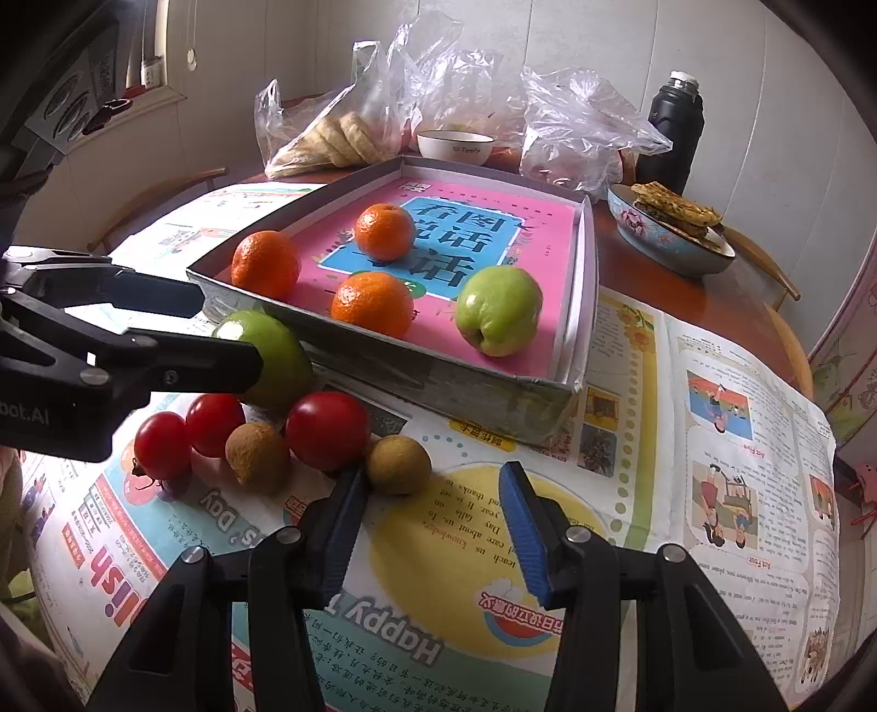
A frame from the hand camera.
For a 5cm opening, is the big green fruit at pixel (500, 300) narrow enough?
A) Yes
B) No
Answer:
A) Yes
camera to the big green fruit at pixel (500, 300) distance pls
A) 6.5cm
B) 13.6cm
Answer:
B) 13.6cm
